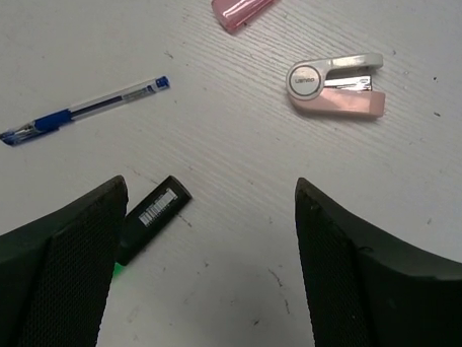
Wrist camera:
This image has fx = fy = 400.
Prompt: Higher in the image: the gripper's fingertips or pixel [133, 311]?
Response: The gripper's fingertips

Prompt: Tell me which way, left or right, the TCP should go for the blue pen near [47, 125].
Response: Left

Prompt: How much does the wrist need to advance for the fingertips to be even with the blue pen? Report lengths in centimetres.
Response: Approx. 12.8 centimetres

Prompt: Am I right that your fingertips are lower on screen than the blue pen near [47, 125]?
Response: Yes

